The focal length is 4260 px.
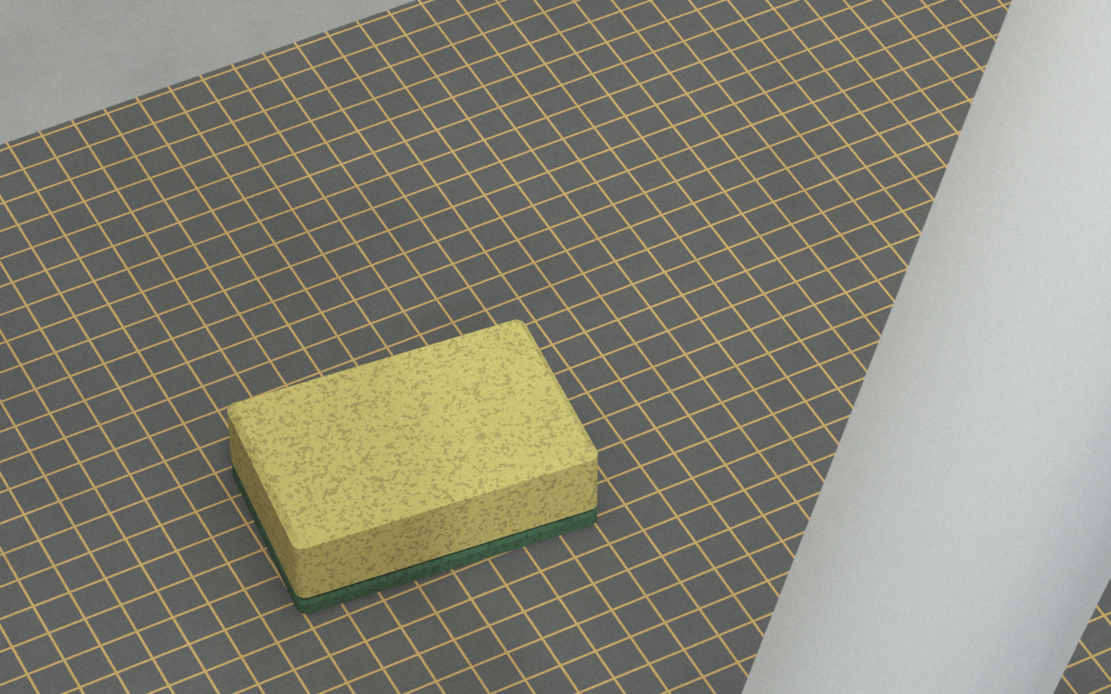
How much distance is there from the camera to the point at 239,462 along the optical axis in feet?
4.03

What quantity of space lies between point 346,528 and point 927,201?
0.785ft

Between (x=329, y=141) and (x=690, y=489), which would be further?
(x=329, y=141)

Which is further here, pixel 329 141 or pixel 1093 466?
pixel 329 141

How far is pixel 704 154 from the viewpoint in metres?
1.34

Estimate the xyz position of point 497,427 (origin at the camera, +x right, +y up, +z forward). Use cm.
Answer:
(-1.6, -2.3, 121.7)

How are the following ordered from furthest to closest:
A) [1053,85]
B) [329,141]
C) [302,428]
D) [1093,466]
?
[329,141], [302,428], [1093,466], [1053,85]

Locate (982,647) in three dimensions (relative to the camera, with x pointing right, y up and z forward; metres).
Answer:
(0.074, -0.052, 0.741)

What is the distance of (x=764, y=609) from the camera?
3.971 feet

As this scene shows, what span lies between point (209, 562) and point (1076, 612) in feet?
1.69

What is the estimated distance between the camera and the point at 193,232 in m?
1.32

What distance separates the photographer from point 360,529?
3.912 ft

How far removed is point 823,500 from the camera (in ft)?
2.48

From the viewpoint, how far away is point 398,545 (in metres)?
1.20

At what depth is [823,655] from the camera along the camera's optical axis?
2.505ft

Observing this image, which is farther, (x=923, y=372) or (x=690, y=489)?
(x=690, y=489)

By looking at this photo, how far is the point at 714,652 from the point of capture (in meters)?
1.20

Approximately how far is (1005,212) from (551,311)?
0.63 metres

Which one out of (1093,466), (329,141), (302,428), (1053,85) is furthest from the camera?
(329,141)

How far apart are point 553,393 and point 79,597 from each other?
148mm

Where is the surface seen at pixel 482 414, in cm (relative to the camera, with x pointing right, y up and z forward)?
(-2.1, -1.9, 122.0)

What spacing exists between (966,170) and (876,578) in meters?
0.09

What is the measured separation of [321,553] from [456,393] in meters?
0.07
